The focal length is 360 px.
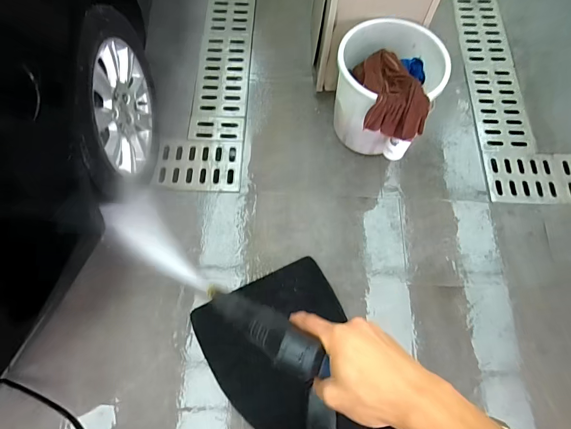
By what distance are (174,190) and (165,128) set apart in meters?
0.31

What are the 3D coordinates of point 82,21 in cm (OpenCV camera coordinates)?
(-51.0, -48.4, 91.6)

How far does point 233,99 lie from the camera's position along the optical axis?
1.73 m

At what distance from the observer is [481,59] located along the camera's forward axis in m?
1.78

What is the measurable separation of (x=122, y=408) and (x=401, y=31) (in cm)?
168.1

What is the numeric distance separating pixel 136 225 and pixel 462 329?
1279mm

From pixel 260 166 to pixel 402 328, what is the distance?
34.37 inches

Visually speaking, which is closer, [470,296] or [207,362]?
[207,362]

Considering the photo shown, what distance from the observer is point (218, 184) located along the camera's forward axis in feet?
5.13

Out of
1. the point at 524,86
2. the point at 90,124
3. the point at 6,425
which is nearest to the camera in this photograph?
the point at 90,124

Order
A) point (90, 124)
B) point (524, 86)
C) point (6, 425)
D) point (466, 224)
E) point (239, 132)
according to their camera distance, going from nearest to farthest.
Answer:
1. point (90, 124)
2. point (6, 425)
3. point (466, 224)
4. point (239, 132)
5. point (524, 86)

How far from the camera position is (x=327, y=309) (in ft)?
4.41

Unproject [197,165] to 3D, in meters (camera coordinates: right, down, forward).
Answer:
(-0.385, -0.215, 1.596)

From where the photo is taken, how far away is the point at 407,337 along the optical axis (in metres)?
1.36

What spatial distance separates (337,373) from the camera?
0.33 metres

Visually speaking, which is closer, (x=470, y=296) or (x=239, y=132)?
(x=470, y=296)

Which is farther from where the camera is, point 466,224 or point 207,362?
point 466,224

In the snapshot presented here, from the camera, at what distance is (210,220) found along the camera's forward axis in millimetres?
1463

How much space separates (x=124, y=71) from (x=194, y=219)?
590 mm

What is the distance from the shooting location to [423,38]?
4.423ft

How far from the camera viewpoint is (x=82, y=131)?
3.223ft

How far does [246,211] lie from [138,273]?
471 millimetres

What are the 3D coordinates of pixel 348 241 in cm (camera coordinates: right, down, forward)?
(25.5, 10.8, 147.6)
